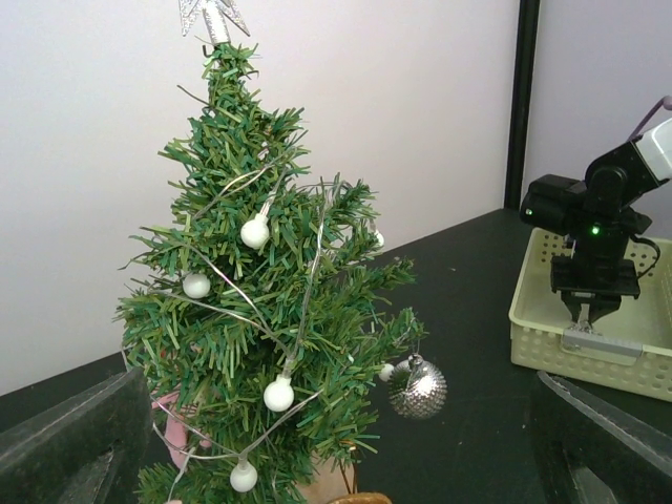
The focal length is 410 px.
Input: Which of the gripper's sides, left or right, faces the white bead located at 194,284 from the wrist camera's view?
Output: left
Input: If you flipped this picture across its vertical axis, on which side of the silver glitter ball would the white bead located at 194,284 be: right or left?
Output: right
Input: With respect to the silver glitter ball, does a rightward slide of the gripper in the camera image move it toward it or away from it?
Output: toward it
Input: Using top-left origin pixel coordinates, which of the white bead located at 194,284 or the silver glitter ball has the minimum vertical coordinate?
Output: the white bead
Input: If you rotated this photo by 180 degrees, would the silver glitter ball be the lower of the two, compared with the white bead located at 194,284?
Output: no
